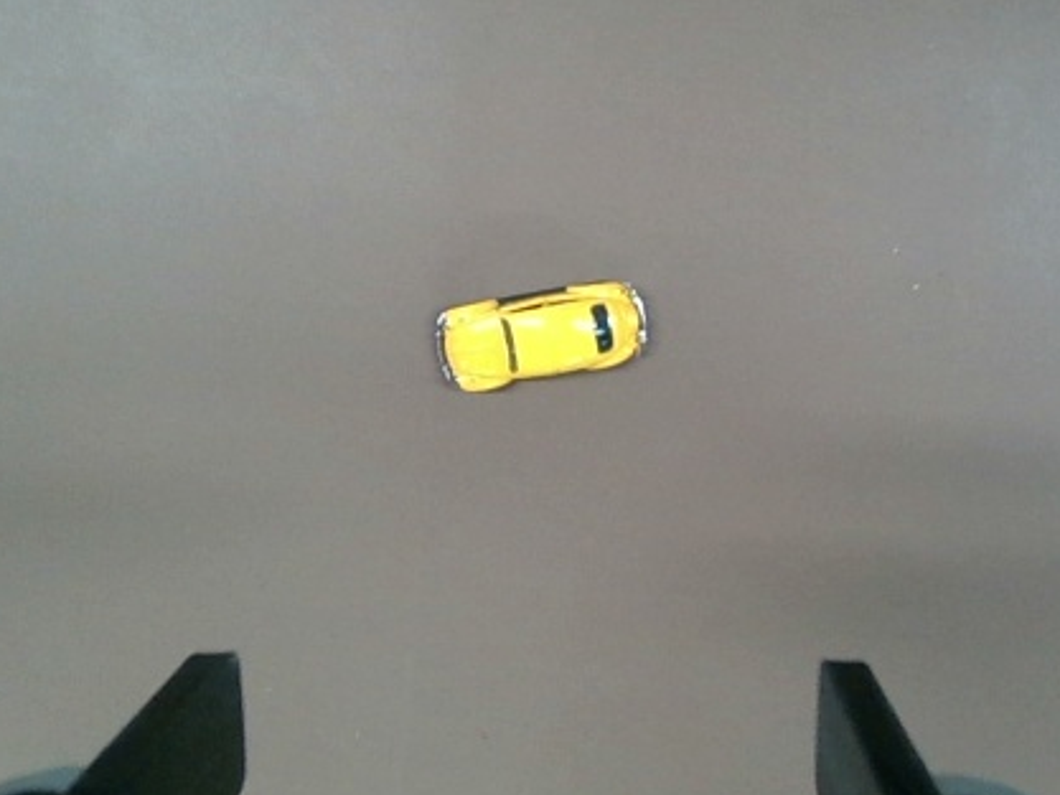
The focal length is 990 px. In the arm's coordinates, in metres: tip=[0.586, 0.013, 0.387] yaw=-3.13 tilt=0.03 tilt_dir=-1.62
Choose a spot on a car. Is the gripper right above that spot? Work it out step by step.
Car: at (542, 339)
Going straight down, the gripper lands at: (576, 370)
Offset right in the picture ≈ -0.017 m
Offset up in the picture ≈ 0.020 m
Picture right, in the arm's axes = (cos(yaw), sin(yaw)) = (cos(-3.13), sin(-3.13)) = (-1.000, -0.012)
Picture up, in the arm's axes = (-sin(yaw), cos(yaw)) = (0.012, -1.000)
Move = offset right * picture right + offset up * picture up = -0.017 * (-1.000, -0.012) + 0.020 * (0.012, -1.000) = (0.017, -0.020) m
Target = tip + move = (0.586, 0.013) + (0.017, -0.020) = (0.603, -0.007) m
Distance to move = sqrt(0.017^2 + (-0.020)^2) = 0.026 m
Lined up (within 0.02 m)? 0.026 >= 0.02, so no
